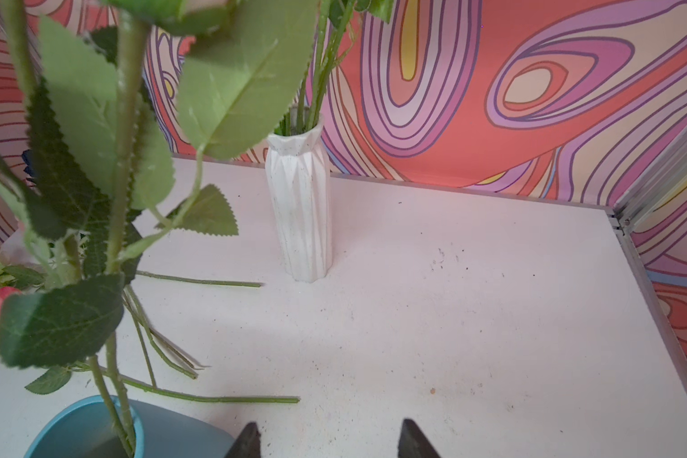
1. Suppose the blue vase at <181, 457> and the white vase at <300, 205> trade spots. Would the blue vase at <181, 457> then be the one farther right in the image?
yes
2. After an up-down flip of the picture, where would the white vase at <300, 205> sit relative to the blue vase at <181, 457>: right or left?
right
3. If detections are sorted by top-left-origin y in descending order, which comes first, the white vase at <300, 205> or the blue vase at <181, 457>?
the blue vase
